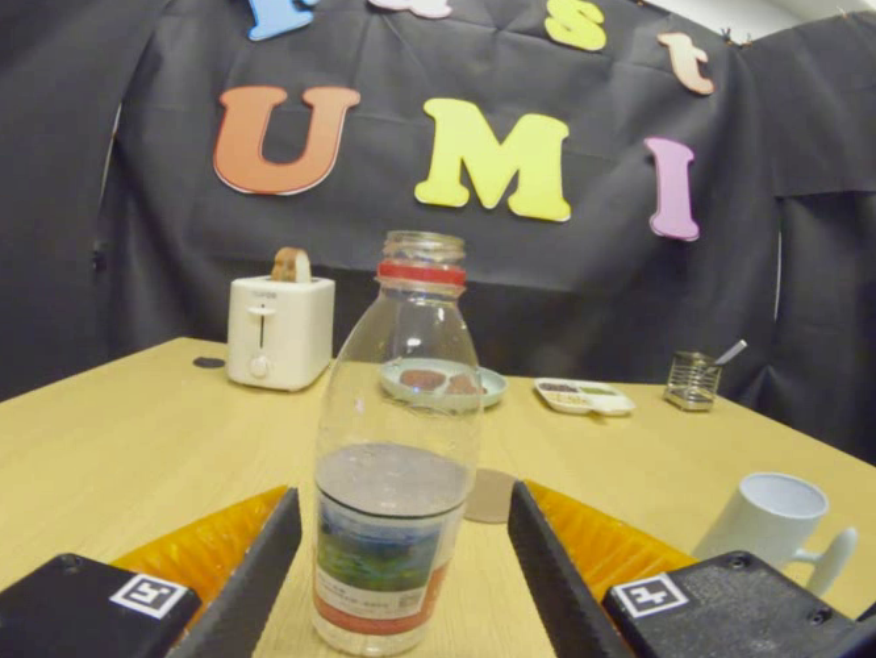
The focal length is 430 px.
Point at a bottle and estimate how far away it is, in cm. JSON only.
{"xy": [400, 396], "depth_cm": 14.2}
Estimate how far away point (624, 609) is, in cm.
6.4
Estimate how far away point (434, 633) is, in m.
0.19
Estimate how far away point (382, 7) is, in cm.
78.6
